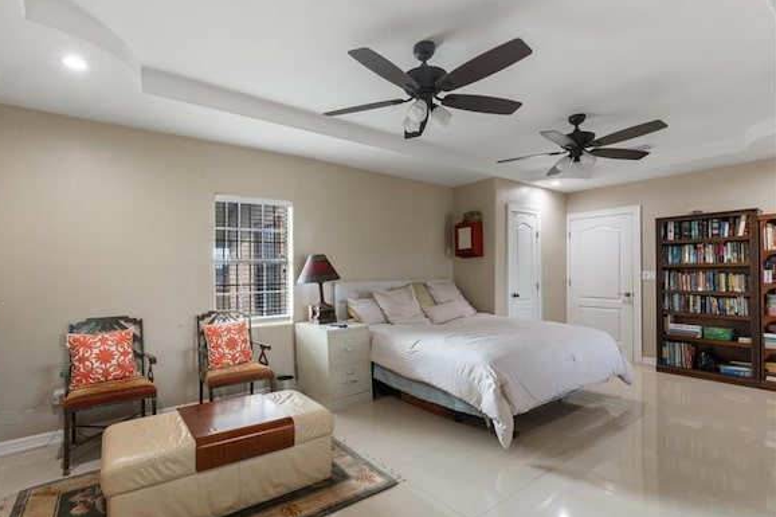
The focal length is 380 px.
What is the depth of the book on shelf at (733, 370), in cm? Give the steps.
Edge pixels: (718, 368), (752, 371)
True size ≈ 37.8 cm
Size in pixels = sqrt((752 - 718)^2 + (371 - 368)^2) = 34 px
Distance = focal length * true size / size in pixels = 380 * 37.8 / 34 = 422.5 cm
